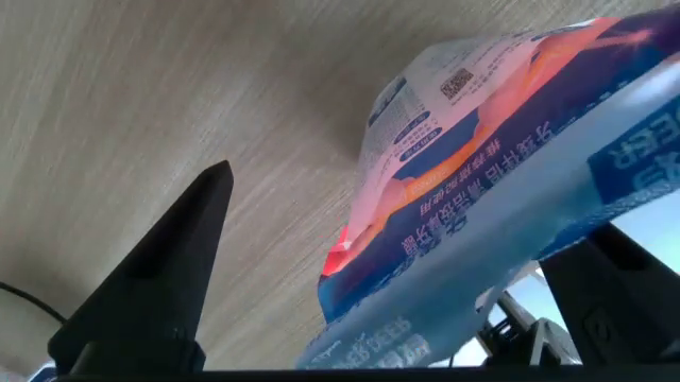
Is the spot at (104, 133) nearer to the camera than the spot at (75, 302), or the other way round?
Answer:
The spot at (104, 133)
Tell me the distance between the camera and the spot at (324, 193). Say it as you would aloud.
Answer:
Two hundred forty-nine millimetres
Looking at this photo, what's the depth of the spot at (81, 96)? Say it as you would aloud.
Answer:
Two hundred forty millimetres
